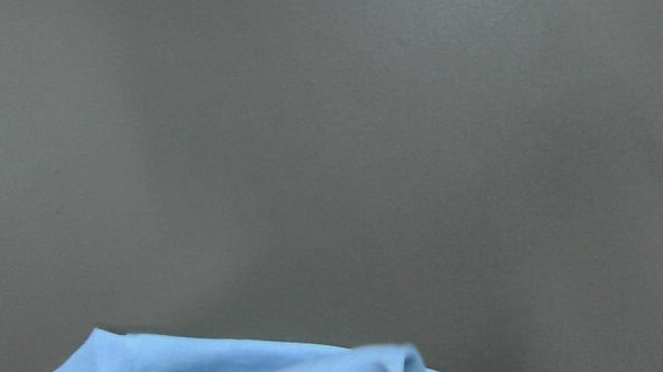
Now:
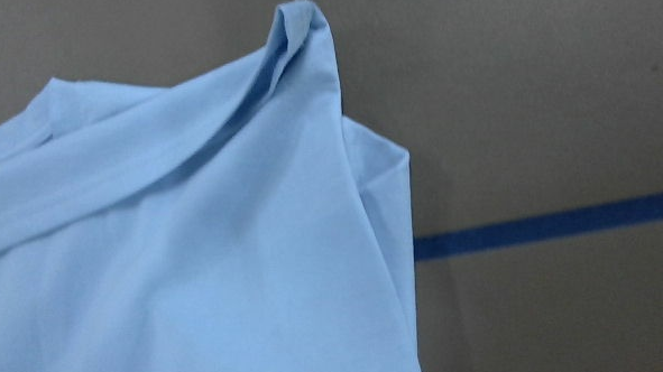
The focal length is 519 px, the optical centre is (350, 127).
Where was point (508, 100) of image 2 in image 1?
[614, 346]
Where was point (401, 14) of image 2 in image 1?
[485, 252]
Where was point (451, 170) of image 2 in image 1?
out of view
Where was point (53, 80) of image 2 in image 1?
[96, 331]
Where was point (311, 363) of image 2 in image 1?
out of view
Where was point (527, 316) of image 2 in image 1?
out of view
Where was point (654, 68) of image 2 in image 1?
out of view
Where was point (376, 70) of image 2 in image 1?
[467, 314]
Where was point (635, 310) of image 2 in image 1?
out of view
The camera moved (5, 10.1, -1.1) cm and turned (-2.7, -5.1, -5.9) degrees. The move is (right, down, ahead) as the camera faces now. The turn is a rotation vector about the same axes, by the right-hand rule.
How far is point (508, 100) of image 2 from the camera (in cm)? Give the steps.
Same point in image 1: (614, 346)
Lens distortion: small
Corrected for the turn = (614, 346) rotated by (2.7, 5.1, 5.9) degrees = (645, 356)
Disparity in y = 356 - 100 = 256 px
Pixels from centre = 356 - 127 = 229 px
Depth = (focal length · move down - pixels from centre · move ahead) / disparity = (519 · 10.1 - 229 · (-1.1)) / 256 = (5241.9 - (-251.9)) / 256 = 5493.8 / 256 = 21.5 cm
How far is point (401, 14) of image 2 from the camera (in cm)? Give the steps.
Same point in image 1: (485, 252)
Lens distortion: small
Corrected for the turn = (485, 252) rotated by (2.7, 5.1, 5.9) degrees = (521, 245)
Disparity in y = 245 - 14 = 231 px
Pixels from centre = 245 - 127 = 118 px
Depth = (focal length · move down - pixels from centre · move ahead) / disparity = (519 · 10.1 - 118 · (-1.1)) / 231 = (5241.9 - (-129.8)) / 231 = 5371.7 / 231 = 23.3 cm
